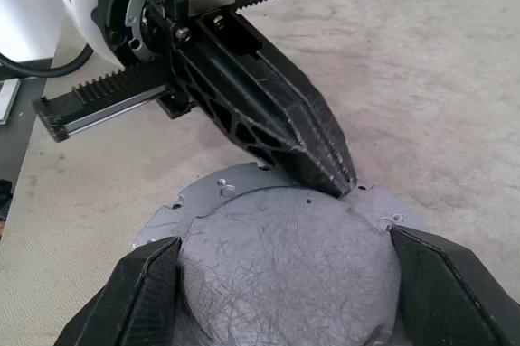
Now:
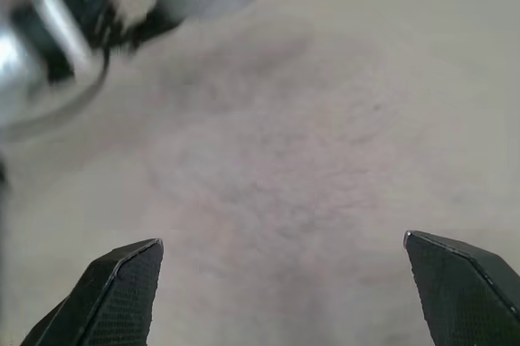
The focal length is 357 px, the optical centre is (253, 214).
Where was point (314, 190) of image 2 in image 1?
[469, 149]
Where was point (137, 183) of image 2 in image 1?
hidden
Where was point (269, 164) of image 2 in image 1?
[406, 103]
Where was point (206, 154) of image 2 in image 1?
[318, 71]
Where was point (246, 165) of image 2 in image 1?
[373, 96]
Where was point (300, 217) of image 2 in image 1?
[448, 179]
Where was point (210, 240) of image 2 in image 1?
hidden
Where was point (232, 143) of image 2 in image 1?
[355, 66]
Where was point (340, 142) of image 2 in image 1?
[509, 99]
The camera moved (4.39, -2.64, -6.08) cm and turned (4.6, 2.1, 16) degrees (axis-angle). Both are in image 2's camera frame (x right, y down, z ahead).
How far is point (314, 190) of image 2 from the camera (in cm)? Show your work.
Same point in image 1: (469, 149)
Lens distortion: small
Without the rotation = (469, 149) rotated by (-4.6, -2.1, -16) degrees = (427, 126)
Parallax in x = 427 - 314 = 113 px
Pixels from centre = 427 - 253 = 174 px
Depth = (focal length · move right - pixels from centre · move ahead) / parallax = (357 · 4.39 - 174 · (-6.08)) / 113 = (1567.23 - (-1057.92)) / 113 = 2625.15 / 113 = 23.2 cm
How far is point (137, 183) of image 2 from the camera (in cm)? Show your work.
Same point in image 1: hidden, so can't triangulate
Estimated depth ≈ 27.0 cm
